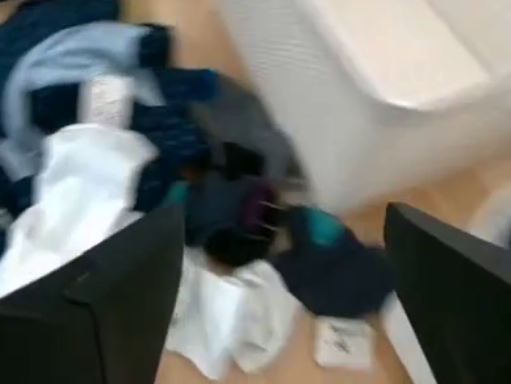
(1) To get my fingers lined up with the small white tag at pixel (340,341), which way and how far do I move sideways? Use a full sentence.
Solution: The left/right gap between the gripper fingers and the small white tag at pixel (340,341) measures 0.064m to the right.
(2) What's the forward offset of the small white tag at pixel (340,341) from the fingertips along the tool axis? Use a full sentence.
Solution: The forward distance from the fingertips along the tool axis to the small white tag at pixel (340,341) is 0.184m.
